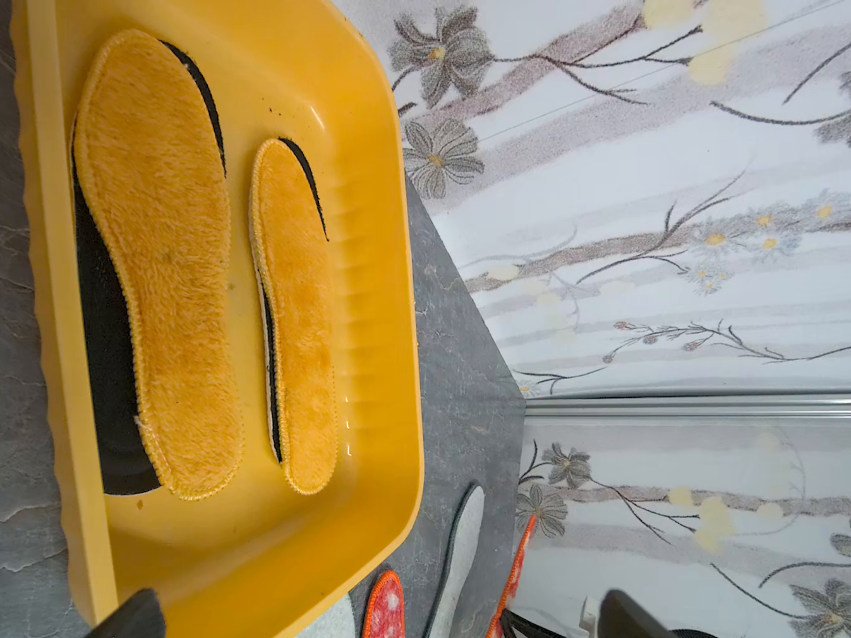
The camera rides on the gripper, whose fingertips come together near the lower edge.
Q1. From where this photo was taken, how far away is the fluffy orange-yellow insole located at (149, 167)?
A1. 21.2 centimeters

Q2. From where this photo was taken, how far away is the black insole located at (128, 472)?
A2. 21.0 centimeters

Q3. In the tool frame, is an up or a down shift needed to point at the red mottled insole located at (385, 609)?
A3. down

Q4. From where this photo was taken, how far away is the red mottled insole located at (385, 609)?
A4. 41.0 centimeters

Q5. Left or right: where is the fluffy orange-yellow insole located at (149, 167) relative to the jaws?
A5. left

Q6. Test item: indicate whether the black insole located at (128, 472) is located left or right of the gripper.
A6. left

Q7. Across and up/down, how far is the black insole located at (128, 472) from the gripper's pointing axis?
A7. left 12.8 centimeters / down 4.7 centimeters

